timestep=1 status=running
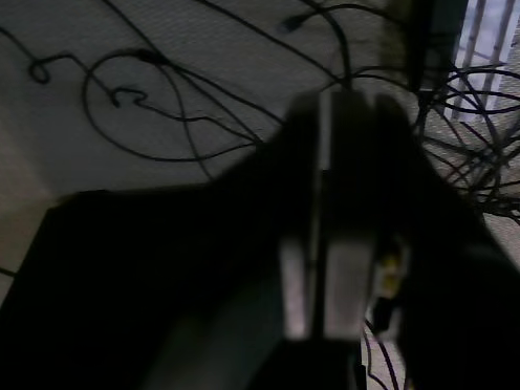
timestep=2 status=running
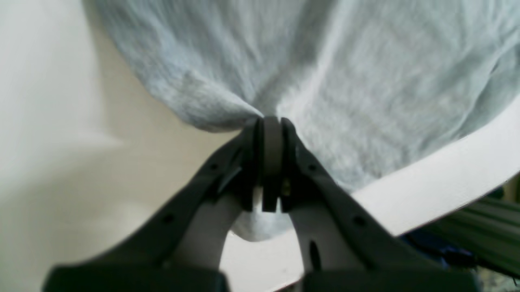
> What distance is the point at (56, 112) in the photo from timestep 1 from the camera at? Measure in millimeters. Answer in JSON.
{"answer_mm": 690}
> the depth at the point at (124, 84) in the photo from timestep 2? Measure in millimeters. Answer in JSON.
{"answer_mm": 153}
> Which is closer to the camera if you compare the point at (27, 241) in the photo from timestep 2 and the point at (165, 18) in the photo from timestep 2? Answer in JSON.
{"answer": "point at (165, 18) in the photo from timestep 2"}
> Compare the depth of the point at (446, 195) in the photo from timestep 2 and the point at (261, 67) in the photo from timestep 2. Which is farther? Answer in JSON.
{"answer": "point at (446, 195) in the photo from timestep 2"}
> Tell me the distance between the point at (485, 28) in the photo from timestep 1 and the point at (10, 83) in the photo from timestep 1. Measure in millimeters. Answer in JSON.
{"answer_mm": 518}
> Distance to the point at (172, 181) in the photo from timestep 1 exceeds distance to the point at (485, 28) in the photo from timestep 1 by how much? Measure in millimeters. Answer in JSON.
{"answer_mm": 195}
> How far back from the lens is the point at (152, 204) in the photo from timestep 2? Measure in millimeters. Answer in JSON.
{"answer_mm": 163}
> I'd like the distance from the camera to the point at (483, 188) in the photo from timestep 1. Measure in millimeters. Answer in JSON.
{"answer_mm": 711}
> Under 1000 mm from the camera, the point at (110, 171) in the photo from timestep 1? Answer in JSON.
{"answer": true}
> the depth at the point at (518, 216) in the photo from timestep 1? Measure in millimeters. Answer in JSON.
{"answer_mm": 735}
